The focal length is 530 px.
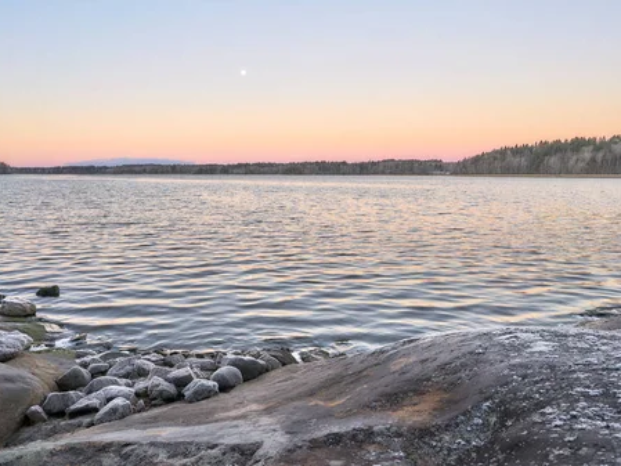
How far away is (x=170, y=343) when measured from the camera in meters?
10.6

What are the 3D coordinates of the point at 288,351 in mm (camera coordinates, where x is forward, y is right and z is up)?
(9549, -406, -2152)

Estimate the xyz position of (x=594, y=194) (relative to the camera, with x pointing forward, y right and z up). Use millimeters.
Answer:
(74549, 38334, 5249)

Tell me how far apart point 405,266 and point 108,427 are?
1468cm

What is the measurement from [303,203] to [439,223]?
22959 millimetres

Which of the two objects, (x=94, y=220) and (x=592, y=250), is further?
(x=94, y=220)

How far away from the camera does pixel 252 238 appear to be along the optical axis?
26671 mm

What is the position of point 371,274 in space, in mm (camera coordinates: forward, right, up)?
(17651, 1996, -1374)

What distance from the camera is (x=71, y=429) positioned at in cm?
592

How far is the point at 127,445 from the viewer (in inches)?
182

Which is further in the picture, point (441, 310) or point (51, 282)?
point (51, 282)

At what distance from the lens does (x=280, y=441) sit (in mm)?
4290

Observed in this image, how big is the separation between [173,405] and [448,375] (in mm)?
3433

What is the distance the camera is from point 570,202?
5599cm

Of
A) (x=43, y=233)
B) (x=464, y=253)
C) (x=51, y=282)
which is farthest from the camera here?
(x=43, y=233)

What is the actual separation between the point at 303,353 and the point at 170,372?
9.44ft

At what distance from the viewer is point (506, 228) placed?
102ft

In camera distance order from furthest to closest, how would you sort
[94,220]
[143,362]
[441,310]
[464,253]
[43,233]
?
[94,220] > [43,233] > [464,253] > [441,310] > [143,362]

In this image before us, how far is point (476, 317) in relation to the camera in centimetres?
1256

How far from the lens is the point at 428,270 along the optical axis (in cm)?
1839

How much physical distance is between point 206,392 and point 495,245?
65.7 feet

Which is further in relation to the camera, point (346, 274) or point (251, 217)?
point (251, 217)

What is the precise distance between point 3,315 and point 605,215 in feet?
134
